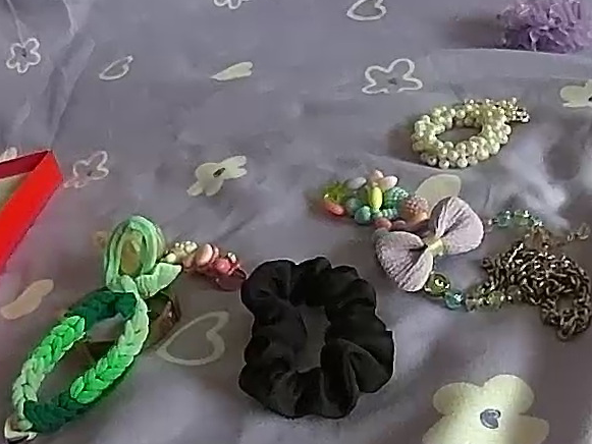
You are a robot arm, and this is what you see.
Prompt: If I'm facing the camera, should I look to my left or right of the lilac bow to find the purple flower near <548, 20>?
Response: left

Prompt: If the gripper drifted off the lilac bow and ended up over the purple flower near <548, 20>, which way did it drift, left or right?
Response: right

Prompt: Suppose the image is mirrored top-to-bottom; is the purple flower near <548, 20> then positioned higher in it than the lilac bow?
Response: no

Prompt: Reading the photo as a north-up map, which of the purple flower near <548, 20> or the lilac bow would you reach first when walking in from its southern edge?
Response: the lilac bow

